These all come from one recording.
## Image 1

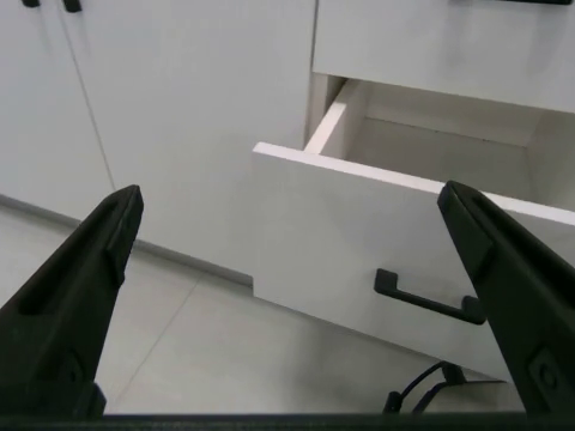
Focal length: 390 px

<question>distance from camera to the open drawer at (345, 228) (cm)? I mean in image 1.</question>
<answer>37.5</answer>
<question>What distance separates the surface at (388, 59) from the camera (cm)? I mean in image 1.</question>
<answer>45.7</answer>
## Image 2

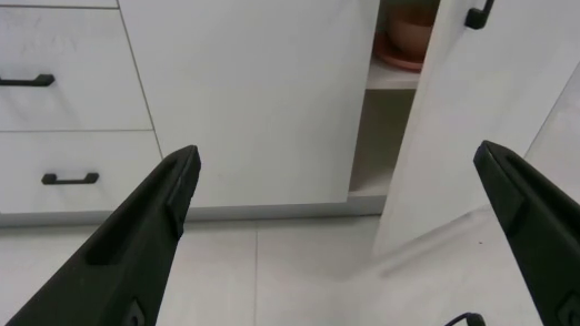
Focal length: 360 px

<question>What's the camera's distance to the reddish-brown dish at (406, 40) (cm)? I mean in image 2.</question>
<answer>62.2</answer>
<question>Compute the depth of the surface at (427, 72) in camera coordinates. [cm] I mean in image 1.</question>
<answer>45.2</answer>
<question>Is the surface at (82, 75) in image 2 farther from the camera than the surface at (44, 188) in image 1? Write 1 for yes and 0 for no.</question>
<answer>0</answer>
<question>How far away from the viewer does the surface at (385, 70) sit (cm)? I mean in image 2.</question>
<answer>63.6</answer>
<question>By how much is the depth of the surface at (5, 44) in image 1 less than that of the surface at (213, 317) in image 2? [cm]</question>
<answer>13.2</answer>
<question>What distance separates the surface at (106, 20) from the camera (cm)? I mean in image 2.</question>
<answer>57.0</answer>
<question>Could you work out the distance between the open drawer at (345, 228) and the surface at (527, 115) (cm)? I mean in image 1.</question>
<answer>46.2</answer>
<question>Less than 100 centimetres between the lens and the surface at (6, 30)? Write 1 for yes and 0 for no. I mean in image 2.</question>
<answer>1</answer>
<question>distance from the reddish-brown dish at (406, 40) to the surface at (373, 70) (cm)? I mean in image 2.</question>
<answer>7.3</answer>
